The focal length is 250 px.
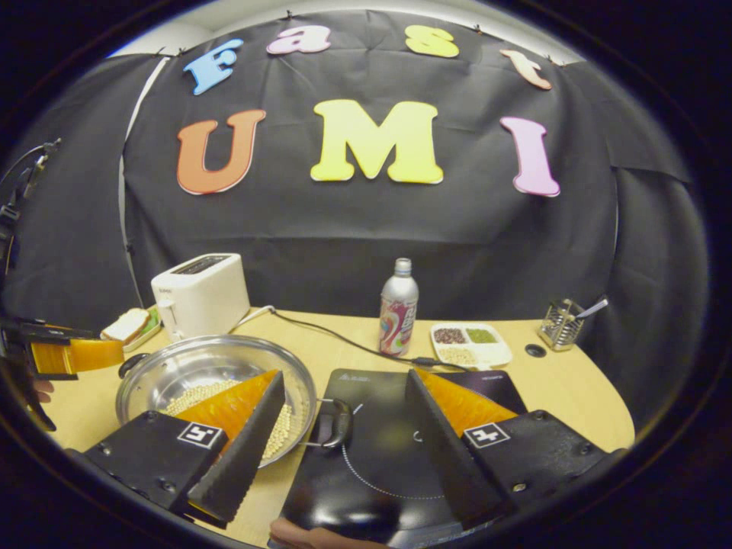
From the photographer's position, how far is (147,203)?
22.75 inches

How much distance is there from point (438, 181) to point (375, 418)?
0.64 m

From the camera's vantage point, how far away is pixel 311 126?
564 millimetres

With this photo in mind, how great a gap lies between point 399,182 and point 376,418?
2.005 feet

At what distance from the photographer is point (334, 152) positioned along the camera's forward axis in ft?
1.95

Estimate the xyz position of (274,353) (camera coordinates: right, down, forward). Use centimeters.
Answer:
(-13.6, 13.6, 33.4)

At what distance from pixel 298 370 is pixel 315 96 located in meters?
0.79

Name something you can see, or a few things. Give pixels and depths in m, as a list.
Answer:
- black induction cooktop (386, 457): 0.181 m

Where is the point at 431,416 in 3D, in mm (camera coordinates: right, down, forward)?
(32, 73, 91)

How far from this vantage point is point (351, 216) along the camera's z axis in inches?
25.46

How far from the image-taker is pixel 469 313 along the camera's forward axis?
0.70 m

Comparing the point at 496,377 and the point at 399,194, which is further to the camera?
the point at 399,194

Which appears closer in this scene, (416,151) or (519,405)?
(519,405)

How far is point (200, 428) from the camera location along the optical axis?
58mm

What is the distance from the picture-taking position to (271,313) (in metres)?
0.59

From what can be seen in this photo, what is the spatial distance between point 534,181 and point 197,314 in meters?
0.94

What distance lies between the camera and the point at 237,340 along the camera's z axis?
0.34m

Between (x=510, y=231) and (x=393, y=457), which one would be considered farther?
(x=510, y=231)
